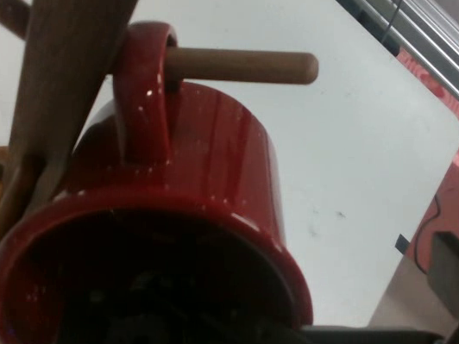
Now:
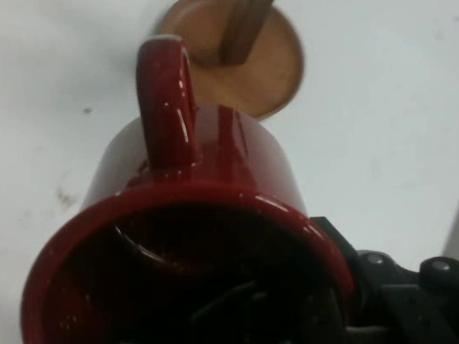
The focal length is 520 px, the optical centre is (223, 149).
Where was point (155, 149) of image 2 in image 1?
moved
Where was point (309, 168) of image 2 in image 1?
out of view
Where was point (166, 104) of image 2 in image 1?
moved
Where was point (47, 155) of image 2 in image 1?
out of view
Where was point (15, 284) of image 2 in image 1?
out of view
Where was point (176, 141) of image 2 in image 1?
moved
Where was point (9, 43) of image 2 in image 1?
out of view
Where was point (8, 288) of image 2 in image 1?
out of view
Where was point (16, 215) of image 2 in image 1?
out of view
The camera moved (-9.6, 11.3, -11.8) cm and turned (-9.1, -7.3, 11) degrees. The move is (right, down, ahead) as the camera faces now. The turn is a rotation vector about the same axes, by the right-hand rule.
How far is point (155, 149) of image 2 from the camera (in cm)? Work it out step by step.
Match in image 1: it moved, so can't triangulate
Depth by eye: about 12.8 cm
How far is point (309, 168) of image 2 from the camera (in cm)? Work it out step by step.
Match in image 1: out of view, so can't triangulate
Depth by eye: about 50.5 cm
